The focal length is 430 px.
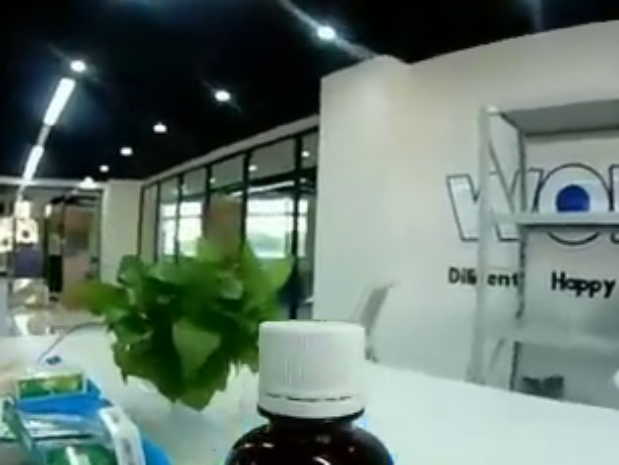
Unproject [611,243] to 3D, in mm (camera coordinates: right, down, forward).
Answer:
(1662, 28, 1936)

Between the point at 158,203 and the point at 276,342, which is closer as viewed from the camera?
the point at 276,342

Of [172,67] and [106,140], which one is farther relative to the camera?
[106,140]

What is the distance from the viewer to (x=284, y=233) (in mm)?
4509

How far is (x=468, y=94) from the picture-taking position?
269.5 cm

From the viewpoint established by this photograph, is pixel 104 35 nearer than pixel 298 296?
Yes

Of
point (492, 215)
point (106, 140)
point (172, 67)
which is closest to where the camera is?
point (492, 215)

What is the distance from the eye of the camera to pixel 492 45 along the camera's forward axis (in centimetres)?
256.0

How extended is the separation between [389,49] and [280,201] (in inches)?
82.53

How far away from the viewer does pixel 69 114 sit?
15.011 feet

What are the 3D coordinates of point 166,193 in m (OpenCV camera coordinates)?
(-2.132, -0.612, 6.160)

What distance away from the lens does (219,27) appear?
10.456 feet

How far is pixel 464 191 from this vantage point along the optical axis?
8.800 feet

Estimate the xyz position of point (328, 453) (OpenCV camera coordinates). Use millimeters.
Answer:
(4, 53, 92)

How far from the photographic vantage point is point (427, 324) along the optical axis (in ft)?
9.182

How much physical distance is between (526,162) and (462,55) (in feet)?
3.131

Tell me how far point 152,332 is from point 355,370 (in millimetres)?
514

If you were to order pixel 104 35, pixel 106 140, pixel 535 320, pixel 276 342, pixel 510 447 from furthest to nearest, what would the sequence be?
pixel 106 140
pixel 104 35
pixel 535 320
pixel 510 447
pixel 276 342

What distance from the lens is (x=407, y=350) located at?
288.7 cm

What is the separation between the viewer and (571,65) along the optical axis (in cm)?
214.2

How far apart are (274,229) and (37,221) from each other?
3.782 meters

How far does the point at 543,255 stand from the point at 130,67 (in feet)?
12.744

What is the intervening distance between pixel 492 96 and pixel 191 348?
2663 mm
